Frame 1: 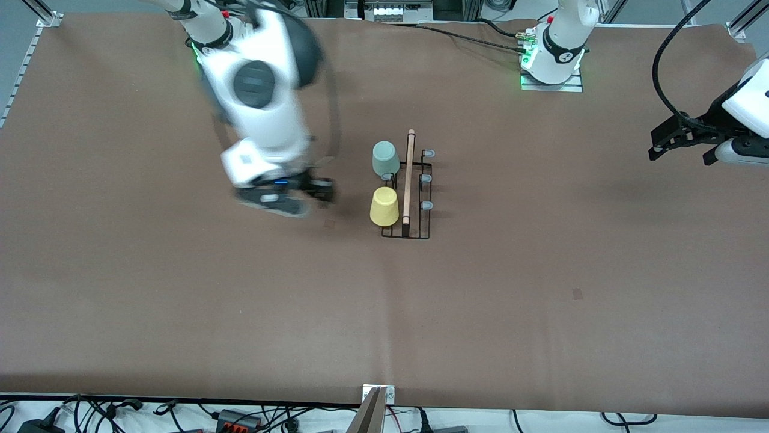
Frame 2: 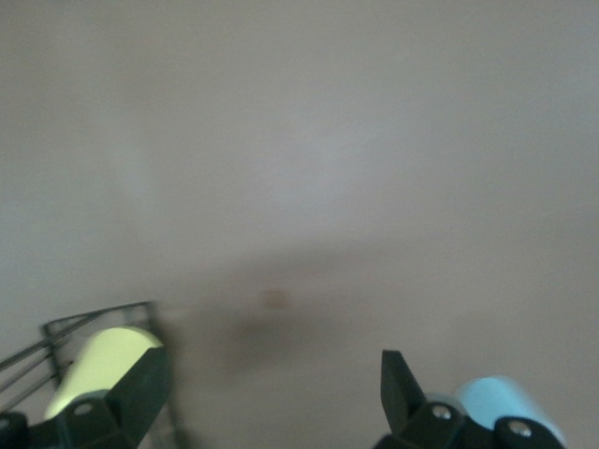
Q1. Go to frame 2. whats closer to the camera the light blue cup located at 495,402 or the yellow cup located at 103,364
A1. the yellow cup

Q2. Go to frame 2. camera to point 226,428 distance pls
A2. 0.453 m

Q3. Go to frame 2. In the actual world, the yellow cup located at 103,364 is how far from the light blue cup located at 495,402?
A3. 0.404 m

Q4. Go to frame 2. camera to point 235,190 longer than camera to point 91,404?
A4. yes

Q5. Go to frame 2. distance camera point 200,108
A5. 0.432 m

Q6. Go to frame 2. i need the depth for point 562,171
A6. 0.442 m

